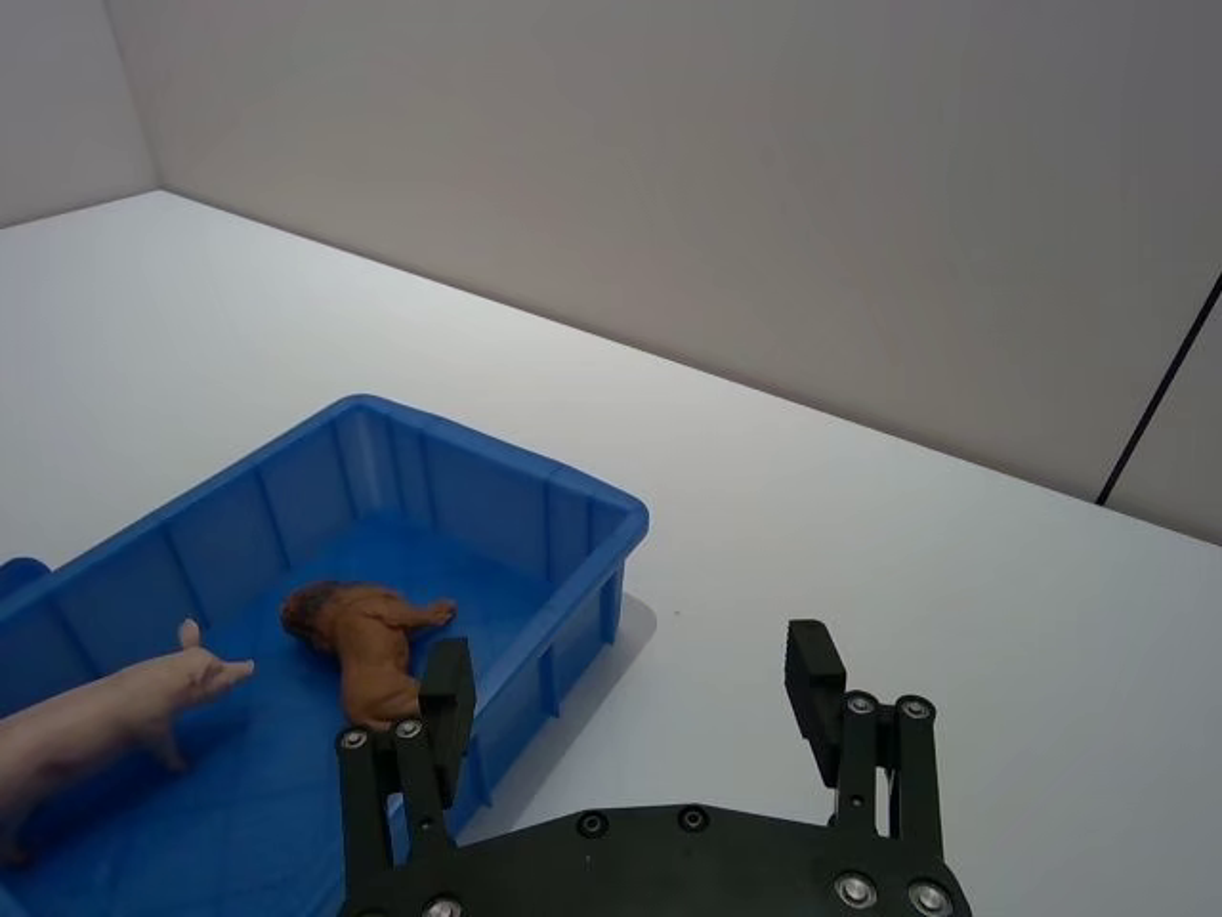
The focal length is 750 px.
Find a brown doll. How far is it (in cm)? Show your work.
Location: (363, 621)
Edge pixels: (345, 713), (373, 584)
Size in pixels = √((373 − 345)² + (713 − 584)²) = 132 px
True size ≈ 5.7 cm
Distance from the camera = focal length × true size / size in pixels = 750 × 5.7 / 132 = 32.4 cm
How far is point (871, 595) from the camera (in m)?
0.39
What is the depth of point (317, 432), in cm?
36.8
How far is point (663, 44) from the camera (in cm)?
46.7
